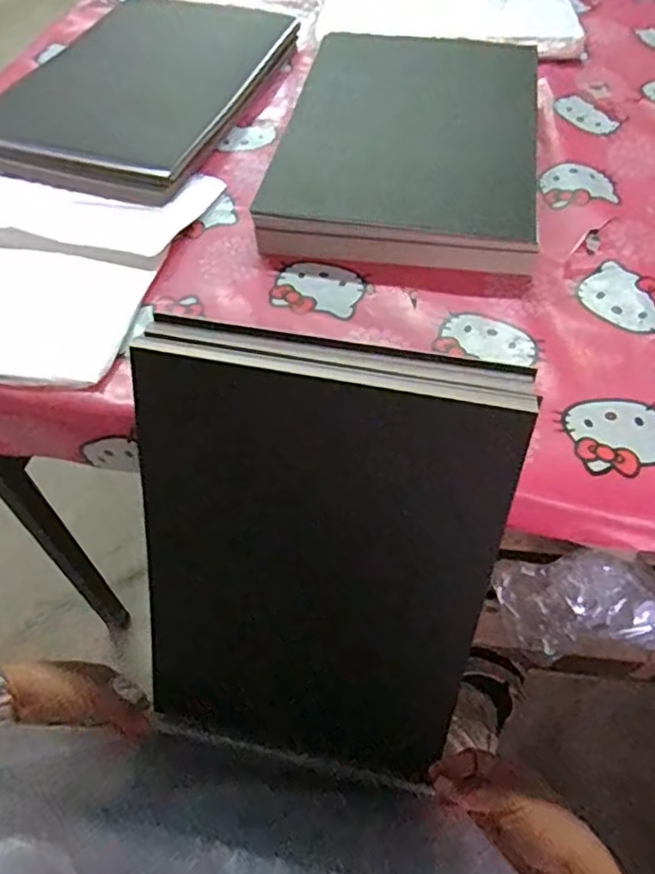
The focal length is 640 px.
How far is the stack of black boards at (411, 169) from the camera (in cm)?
66.5
